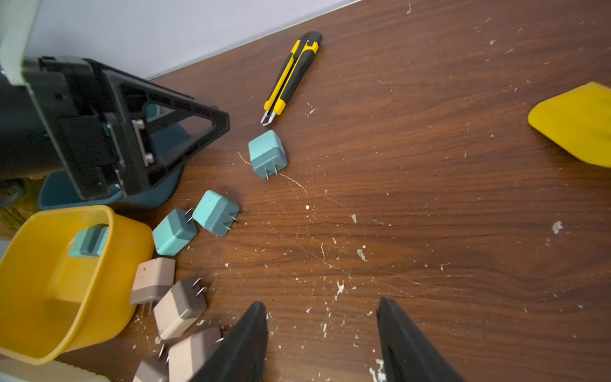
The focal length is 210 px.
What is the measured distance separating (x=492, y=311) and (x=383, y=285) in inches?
3.33

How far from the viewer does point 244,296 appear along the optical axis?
0.821 feet

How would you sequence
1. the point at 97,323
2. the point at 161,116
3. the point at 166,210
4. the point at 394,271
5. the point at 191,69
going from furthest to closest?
1. the point at 191,69
2. the point at 166,210
3. the point at 97,323
4. the point at 394,271
5. the point at 161,116

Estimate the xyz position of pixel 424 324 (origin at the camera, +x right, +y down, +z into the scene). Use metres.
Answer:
(0.095, 0.106, 0.185)

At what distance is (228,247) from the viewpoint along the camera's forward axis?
0.933 feet

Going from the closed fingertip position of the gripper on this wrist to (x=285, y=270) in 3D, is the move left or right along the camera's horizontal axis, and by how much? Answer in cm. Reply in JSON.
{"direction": "left", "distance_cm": 3.4}

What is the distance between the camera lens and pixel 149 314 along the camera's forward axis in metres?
0.28

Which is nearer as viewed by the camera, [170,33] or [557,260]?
[557,260]

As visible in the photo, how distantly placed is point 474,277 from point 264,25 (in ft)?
1.66

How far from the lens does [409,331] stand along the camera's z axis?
0.07 m

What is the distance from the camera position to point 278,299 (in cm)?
23.5

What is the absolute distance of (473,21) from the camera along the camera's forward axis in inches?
11.79

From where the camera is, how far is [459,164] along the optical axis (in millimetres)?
227

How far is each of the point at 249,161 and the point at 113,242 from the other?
0.19 m

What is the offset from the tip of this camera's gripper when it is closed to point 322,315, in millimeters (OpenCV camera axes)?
(8, 64, 119)

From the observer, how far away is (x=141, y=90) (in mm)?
137

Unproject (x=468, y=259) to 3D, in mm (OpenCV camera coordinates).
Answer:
(138, 56, 192)

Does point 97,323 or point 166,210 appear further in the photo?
point 166,210

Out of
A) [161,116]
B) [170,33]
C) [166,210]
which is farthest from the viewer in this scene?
[170,33]

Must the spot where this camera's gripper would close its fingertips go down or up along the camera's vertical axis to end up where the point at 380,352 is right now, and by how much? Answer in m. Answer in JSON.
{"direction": "down", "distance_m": 0.080}

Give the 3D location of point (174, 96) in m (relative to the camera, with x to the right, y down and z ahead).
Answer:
(-0.099, -0.063, 0.151)

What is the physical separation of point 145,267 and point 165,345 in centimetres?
9.3

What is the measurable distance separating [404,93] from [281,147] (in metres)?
0.18

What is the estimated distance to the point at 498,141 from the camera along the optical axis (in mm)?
223

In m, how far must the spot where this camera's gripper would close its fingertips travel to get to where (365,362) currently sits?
0.14

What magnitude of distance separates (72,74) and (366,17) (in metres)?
0.41

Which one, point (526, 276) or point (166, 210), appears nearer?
point (526, 276)
